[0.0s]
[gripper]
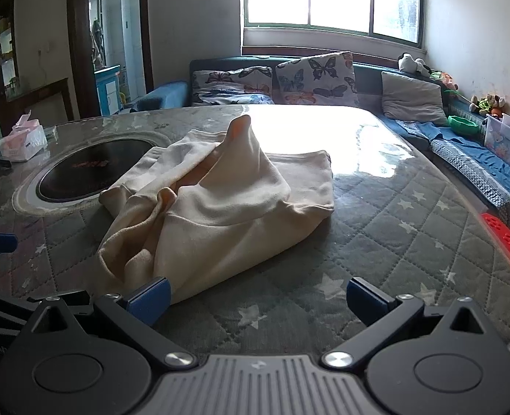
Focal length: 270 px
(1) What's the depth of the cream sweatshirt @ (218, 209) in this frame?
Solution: The camera is 0.239 m from the cream sweatshirt @ (218, 209).
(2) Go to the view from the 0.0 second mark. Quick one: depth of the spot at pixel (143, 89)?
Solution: It's about 4.056 m away.
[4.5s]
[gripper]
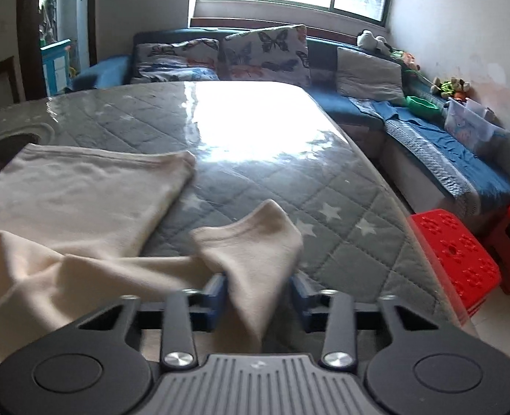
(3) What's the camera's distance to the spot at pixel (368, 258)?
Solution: Its depth is about 0.209 m.
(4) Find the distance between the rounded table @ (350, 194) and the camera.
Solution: About 0.276 m from the camera.
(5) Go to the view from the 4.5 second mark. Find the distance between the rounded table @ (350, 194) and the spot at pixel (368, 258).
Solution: approx 0.088 m
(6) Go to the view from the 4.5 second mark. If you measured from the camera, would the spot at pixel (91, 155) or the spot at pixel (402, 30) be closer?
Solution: The spot at pixel (91, 155), by the look of it.
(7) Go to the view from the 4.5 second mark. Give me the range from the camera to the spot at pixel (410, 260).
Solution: Its depth is about 0.209 m.
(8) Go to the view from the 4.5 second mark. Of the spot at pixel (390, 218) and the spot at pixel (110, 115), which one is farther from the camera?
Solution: That would be the spot at pixel (110, 115).
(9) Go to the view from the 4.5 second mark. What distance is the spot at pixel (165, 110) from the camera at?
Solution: The camera is 0.417 m from the spot at pixel (165, 110).
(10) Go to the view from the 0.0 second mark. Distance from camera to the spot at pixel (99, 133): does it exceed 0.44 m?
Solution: Yes
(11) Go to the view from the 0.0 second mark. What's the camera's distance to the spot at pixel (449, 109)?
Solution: Close to 1.866 m.
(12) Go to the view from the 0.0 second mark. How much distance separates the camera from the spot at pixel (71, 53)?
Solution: Its depth is about 1.815 m.
